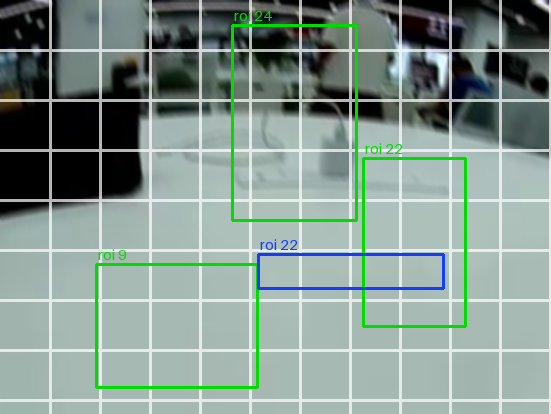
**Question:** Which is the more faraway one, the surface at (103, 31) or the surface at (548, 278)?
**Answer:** surface at (103, 31)

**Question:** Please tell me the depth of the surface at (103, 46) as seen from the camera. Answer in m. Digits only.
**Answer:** 4.66

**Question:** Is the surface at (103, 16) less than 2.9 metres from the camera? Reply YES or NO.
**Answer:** NO.

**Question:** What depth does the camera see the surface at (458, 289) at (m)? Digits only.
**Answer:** 0.30

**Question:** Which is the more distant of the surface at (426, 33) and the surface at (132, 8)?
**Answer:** surface at (132, 8)

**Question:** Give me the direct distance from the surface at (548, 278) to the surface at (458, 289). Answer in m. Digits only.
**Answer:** 0.13

